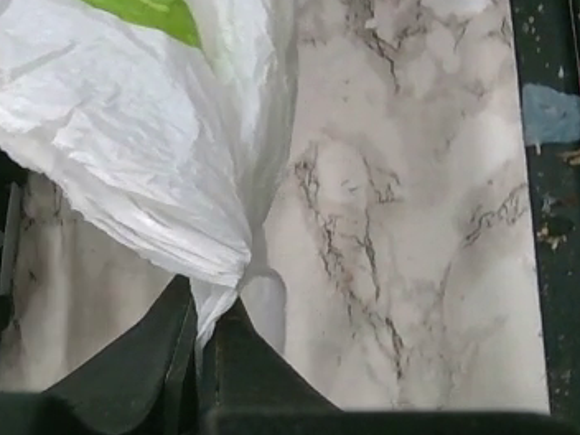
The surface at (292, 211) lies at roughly 0.356 metres from the camera.
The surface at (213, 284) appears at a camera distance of 0.119 metres.
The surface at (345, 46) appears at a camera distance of 0.369 metres.
